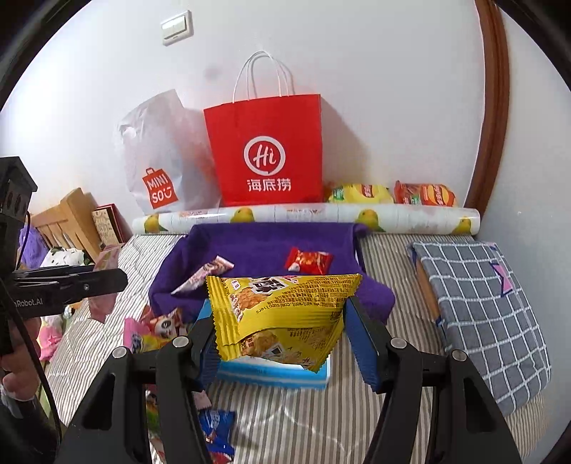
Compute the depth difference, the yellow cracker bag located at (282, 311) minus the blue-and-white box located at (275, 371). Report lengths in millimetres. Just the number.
-96
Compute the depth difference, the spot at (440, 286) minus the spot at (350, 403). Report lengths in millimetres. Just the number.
70
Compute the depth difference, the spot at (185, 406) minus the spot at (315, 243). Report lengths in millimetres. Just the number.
-372
